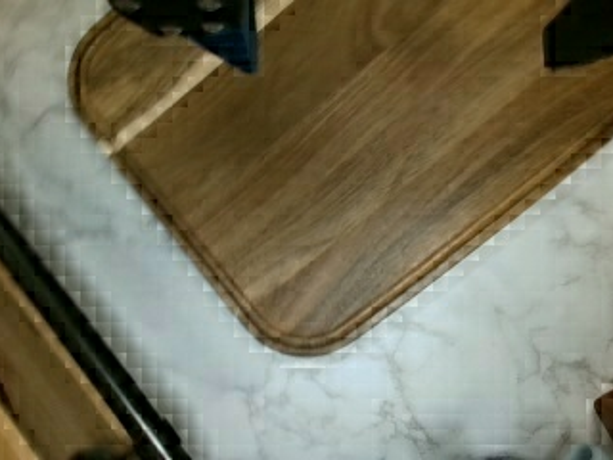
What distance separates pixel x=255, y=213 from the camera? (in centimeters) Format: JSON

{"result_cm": 43.1}

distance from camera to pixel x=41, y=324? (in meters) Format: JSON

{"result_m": 0.416}

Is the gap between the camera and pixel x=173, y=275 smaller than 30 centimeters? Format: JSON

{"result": false}

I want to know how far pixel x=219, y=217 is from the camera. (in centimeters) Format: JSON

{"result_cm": 43.3}

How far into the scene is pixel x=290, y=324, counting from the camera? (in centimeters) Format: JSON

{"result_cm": 42.4}

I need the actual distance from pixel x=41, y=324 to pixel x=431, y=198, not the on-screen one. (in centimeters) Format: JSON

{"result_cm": 29.2}

